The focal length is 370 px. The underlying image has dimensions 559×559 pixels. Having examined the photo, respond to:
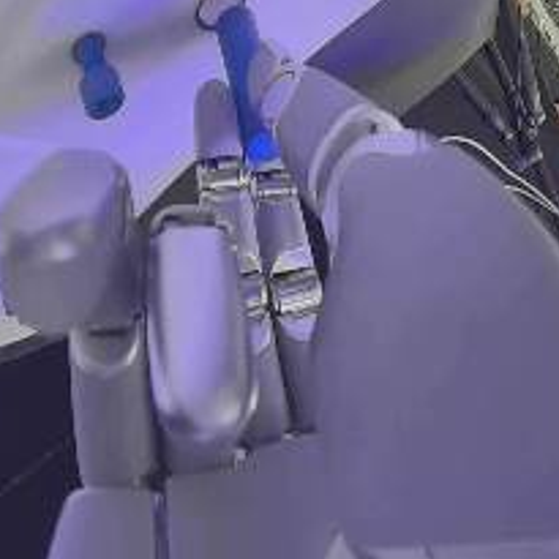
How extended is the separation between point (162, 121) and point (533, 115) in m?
0.609

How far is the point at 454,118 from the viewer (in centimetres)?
55.7

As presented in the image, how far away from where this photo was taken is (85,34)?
0.333 ft

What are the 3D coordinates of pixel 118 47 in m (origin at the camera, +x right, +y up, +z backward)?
(-0.060, 0.063, -0.116)

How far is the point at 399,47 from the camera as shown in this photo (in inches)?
11.69

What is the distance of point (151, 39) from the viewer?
0.400ft

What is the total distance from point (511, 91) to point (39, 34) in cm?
68.9

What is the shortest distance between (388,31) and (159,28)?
20.1 cm

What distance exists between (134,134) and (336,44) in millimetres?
140

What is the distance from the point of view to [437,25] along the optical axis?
0.303m

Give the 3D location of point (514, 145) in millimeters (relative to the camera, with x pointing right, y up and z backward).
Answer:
(410, 182, -538)

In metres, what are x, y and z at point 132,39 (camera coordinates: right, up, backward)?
(-0.055, 0.066, -0.116)

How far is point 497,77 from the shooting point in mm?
550

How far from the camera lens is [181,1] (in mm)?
114

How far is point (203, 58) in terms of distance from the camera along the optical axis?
0.152 metres

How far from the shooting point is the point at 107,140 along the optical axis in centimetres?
16.0

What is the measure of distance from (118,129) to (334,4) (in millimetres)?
124
